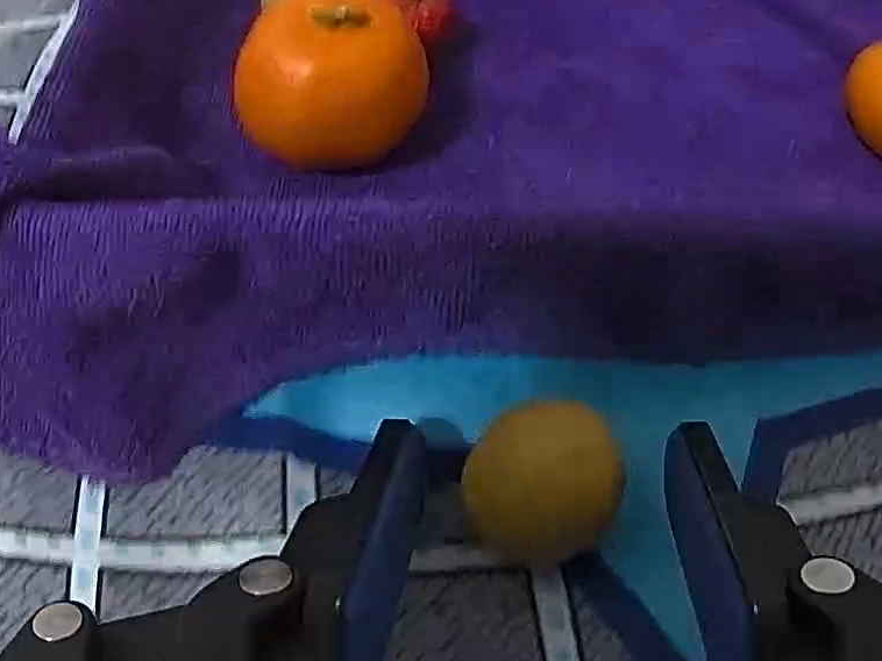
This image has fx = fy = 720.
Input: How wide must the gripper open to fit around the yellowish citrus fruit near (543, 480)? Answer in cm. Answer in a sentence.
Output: The width across the yellowish citrus fruit near (543, 480) works out to 2.6 cm.
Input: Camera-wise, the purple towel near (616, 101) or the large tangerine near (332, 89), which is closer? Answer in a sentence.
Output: Of the purple towel near (616, 101) and the large tangerine near (332, 89), the one in front from the camera's view is the large tangerine.
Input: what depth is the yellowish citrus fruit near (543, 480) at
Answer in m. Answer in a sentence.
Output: The depth of the yellowish citrus fruit near (543, 480) is 0.105 m.
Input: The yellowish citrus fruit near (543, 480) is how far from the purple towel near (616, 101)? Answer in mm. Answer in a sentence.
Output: Measured in 3D, the distance from the purple towel near (616, 101) to the yellowish citrus fruit near (543, 480) is 111 mm.
